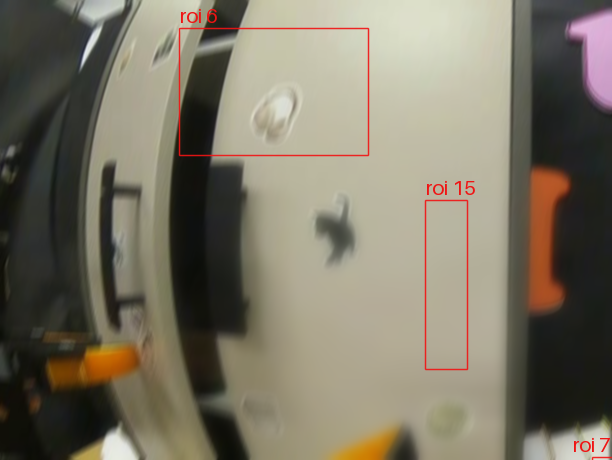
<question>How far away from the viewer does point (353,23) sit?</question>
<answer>Around 327 mm</answer>
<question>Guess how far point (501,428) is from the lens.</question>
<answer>Around 290 mm</answer>
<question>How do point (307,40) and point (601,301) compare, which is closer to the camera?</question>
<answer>Point (307,40)</answer>
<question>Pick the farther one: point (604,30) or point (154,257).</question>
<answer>Point (604,30)</answer>
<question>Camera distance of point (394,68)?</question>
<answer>Around 314 mm</answer>
